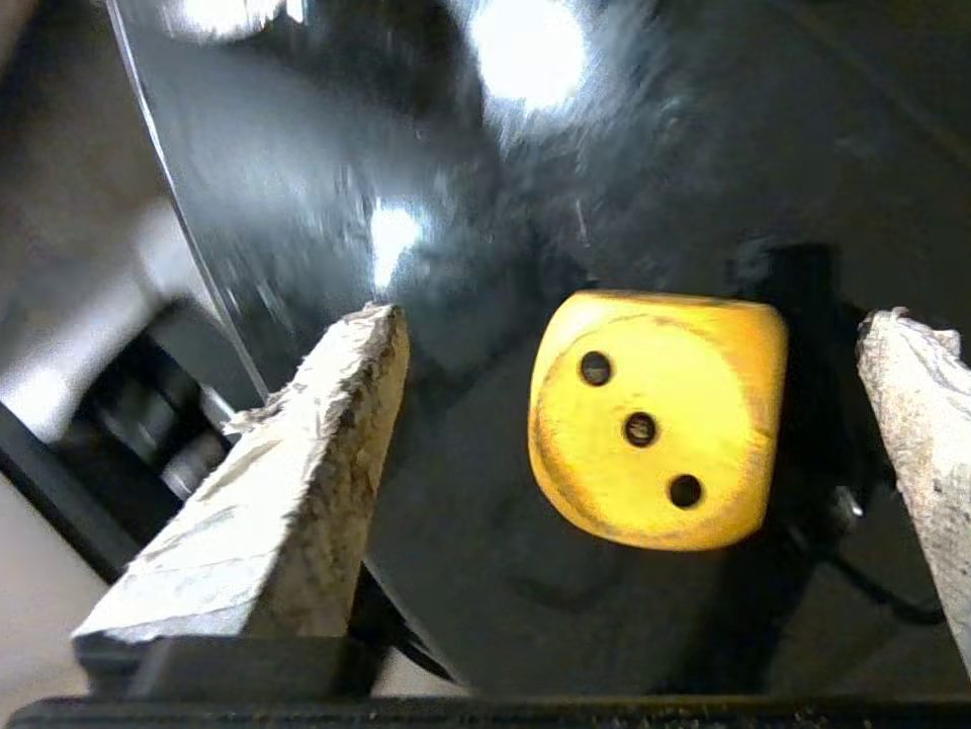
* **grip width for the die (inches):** 1.8
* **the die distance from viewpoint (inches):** 4.8
